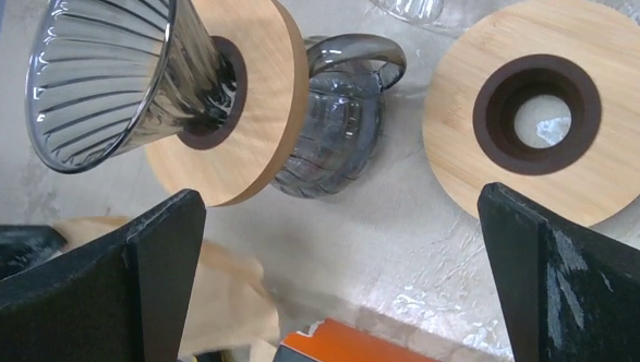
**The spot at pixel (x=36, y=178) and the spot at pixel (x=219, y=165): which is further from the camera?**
the spot at pixel (x=36, y=178)

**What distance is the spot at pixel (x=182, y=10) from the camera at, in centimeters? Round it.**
18 centimetres

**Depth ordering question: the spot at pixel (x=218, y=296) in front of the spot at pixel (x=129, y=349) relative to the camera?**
no

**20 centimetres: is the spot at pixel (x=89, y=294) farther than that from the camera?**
no

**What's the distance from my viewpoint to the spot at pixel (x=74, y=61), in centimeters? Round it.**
24 centimetres

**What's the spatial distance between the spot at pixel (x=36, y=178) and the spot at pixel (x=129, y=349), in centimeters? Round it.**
60 centimetres

